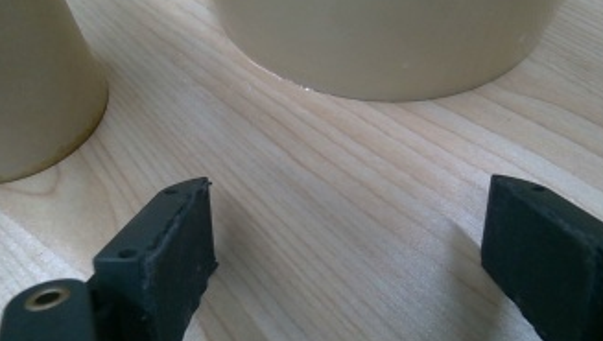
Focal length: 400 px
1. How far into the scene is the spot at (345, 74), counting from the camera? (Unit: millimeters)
123 millimeters
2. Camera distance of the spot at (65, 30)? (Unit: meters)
0.109 meters
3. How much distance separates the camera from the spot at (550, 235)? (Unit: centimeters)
6.6 centimeters
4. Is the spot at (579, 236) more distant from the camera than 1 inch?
Yes
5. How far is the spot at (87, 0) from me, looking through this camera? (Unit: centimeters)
16.1 centimeters
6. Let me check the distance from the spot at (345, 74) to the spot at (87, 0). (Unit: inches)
4.4 inches
